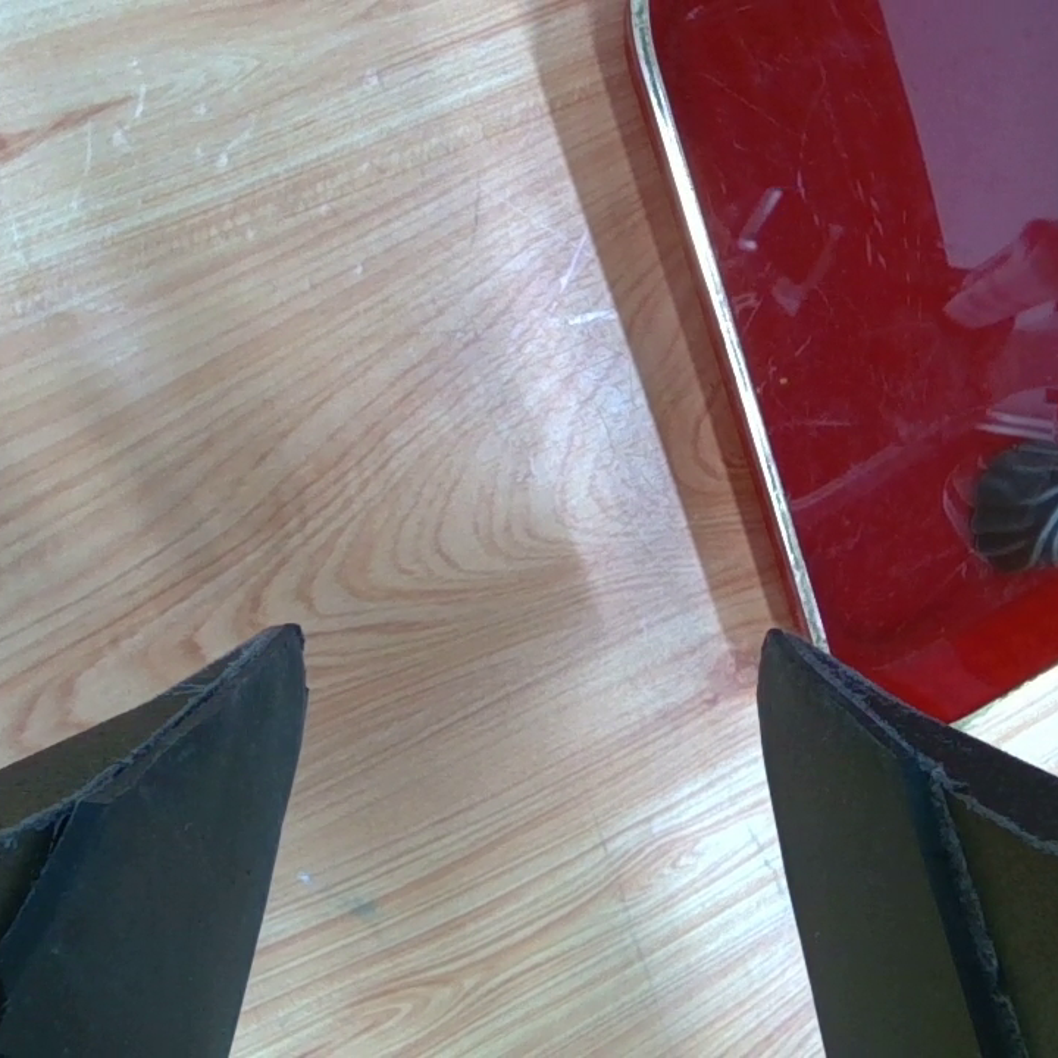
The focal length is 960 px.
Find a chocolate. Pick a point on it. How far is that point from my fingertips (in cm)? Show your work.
Where the fingertips would meet: at (530, 660), depth ≈ 14.9 cm
Chocolate: at (1046, 504), depth ≈ 19.4 cm
Forward = object depth - fingertip depth = 19.4 - 14.9 = 4.5 cm
Right of the fingertips ≈ 10.5 cm
Down from the fingertips ≈ -2.6 cm
Total distance = √(forward² + right² + down²) = √(4.5² + 10.5² + (-2.6)²) = 11.7 cm
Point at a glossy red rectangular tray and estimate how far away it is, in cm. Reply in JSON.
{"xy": [904, 144], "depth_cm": 17.9}
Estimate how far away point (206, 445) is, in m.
0.15
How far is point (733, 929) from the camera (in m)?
0.21
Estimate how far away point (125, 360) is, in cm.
14.8
